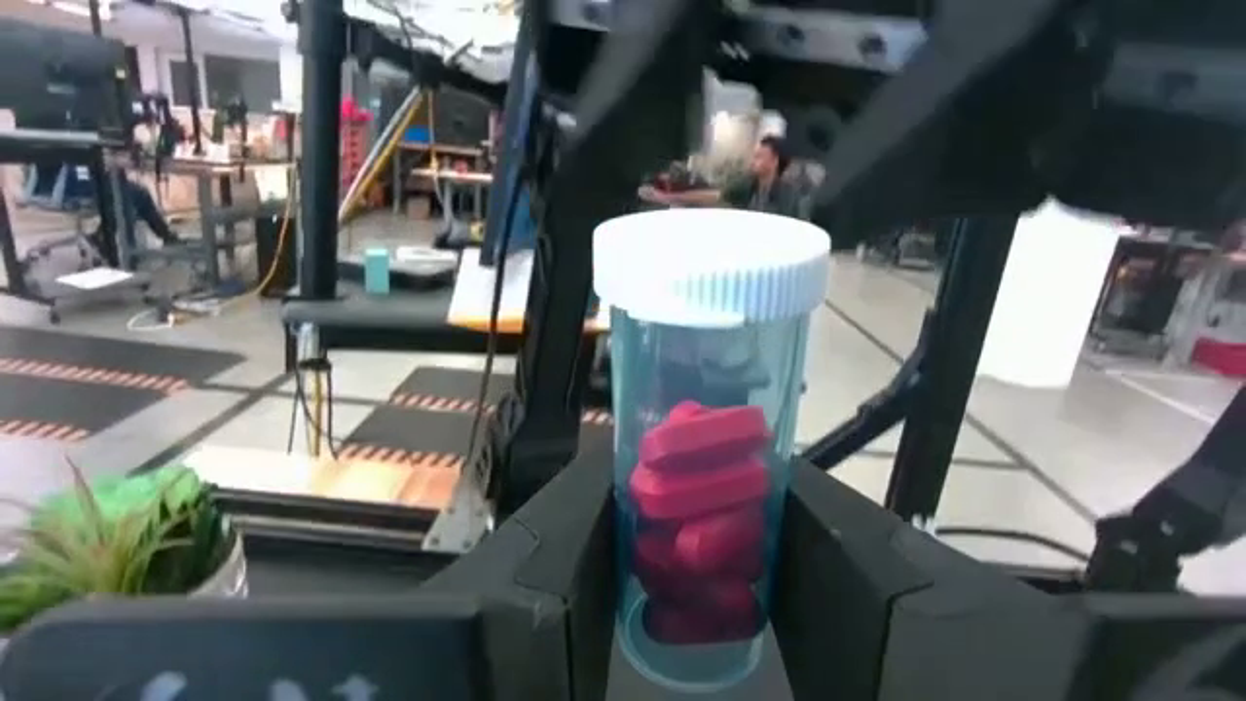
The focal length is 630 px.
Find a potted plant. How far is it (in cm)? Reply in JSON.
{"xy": [131, 536], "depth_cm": 34.1}
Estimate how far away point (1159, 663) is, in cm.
3.6
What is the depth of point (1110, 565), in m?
0.606
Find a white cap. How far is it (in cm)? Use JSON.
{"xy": [703, 269], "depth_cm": 6.3}
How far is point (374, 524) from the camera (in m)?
0.632
